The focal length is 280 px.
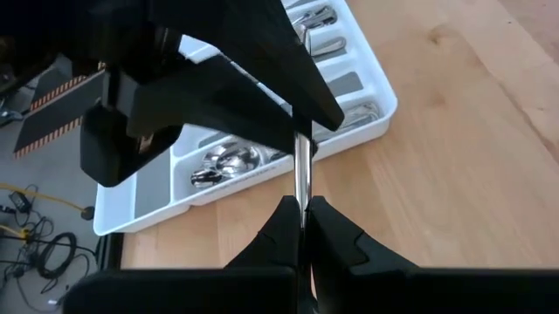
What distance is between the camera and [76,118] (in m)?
2.347

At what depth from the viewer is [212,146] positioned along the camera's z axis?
334 millimetres

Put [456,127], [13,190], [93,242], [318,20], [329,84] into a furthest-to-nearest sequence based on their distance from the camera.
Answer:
[13,190], [93,242], [318,20], [329,84], [456,127]

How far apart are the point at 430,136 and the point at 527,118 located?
0.079m

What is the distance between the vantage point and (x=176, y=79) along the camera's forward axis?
12.0cm

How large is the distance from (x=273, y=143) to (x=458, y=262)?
20.2cm

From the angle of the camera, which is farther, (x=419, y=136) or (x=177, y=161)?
(x=177, y=161)

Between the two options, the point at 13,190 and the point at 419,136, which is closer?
the point at 419,136

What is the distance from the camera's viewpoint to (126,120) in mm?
139

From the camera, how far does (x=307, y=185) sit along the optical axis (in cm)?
10.8

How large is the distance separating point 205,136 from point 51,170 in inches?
97.44

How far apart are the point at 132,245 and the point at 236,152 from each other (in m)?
0.211

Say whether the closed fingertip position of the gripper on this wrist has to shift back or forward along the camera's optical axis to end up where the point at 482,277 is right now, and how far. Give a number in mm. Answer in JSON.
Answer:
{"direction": "back", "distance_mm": 75}

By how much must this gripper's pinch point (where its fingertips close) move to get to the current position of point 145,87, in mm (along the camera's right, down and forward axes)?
(-64, -48, 3)

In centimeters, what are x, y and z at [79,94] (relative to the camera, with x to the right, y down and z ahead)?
(-179.8, -57.8, 248.2)

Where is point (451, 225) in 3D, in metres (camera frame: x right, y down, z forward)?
(0.145, 0.056, 0.239)

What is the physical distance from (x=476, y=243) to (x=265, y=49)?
0.234m

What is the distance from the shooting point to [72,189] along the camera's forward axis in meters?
1.981

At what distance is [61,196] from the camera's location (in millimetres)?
2007

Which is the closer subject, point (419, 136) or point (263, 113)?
point (263, 113)

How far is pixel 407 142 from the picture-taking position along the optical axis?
282 mm

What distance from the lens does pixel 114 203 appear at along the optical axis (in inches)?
15.31

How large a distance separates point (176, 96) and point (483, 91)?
0.287m

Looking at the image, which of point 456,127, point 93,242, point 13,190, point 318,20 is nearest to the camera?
point 456,127

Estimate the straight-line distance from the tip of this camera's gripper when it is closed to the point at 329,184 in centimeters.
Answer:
19.5

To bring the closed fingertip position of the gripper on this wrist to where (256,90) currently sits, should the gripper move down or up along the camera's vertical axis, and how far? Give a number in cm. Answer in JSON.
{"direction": "up", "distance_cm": 5.2}

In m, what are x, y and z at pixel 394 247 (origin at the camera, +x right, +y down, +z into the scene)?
(0.101, 0.078, 0.251)
